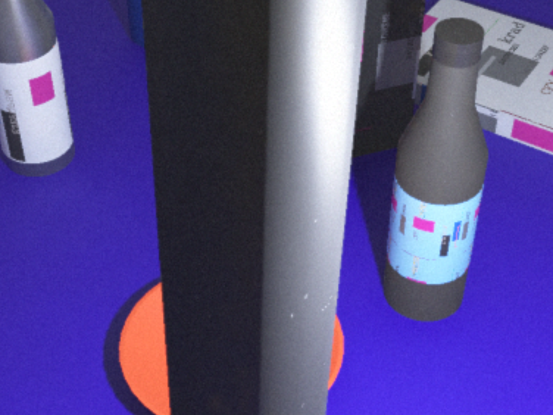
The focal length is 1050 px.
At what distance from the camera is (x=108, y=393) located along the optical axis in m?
0.72

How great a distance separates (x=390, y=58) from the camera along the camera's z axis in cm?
84.7

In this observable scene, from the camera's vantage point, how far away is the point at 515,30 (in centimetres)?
101.2

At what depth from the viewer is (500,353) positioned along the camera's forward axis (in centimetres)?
74.7

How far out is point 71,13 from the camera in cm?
107.8

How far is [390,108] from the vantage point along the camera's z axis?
2.898 ft

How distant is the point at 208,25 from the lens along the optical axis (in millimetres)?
285
